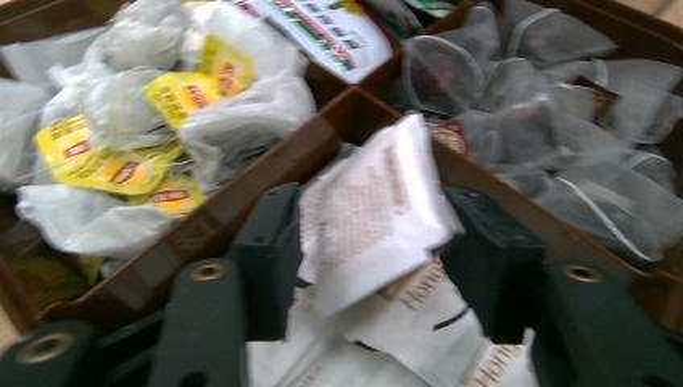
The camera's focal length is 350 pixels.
The spot at pixel x=525, y=42 is farther from the camera than the spot at pixel x=95, y=236 by 7.3 cm.
The spot at pixel x=546, y=129 has a depth from the camera of 14.2 cm.
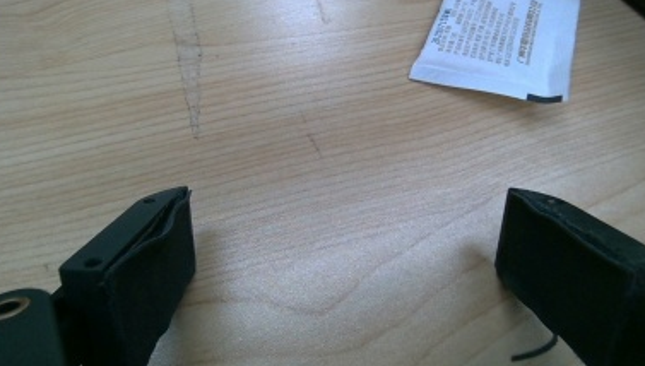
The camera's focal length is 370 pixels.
The spot at pixel x=195, y=23 is farther from the camera than the spot at pixel x=514, y=363 by 5.6 cm.
The small white printed sachet seen at x=500, y=40 has a depth from the camera of 13.6 cm.
